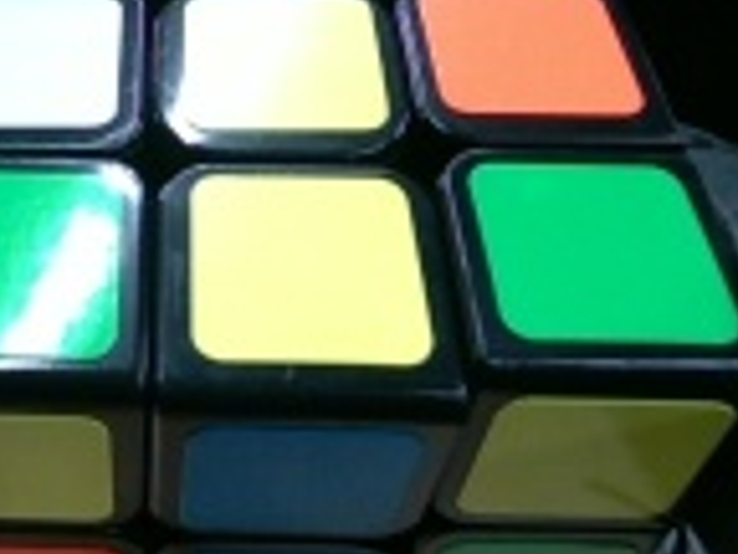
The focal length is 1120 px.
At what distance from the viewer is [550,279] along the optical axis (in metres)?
0.084

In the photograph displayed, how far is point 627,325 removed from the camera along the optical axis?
8.3 centimetres

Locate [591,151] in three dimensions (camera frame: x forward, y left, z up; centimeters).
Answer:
(9.3, -1.7, 1.0)

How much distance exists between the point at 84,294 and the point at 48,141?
0.049ft

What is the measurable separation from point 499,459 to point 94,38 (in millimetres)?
47

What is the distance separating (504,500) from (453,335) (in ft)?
0.049

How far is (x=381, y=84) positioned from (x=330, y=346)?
2.5cm

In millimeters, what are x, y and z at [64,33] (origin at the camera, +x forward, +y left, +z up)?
(93, 26, 21)

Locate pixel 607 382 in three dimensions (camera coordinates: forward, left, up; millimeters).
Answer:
(81, -15, -7)

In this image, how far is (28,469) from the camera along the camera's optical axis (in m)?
0.080

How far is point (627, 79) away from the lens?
0.097 m

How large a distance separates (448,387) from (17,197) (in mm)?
34

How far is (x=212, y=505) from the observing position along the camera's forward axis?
0.085 metres

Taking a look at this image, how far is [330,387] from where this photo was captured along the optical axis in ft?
0.253

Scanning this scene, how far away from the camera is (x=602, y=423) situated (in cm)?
8.3

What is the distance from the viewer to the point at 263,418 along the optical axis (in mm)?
77

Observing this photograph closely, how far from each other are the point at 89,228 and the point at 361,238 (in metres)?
0.020

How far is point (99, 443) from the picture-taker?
78mm
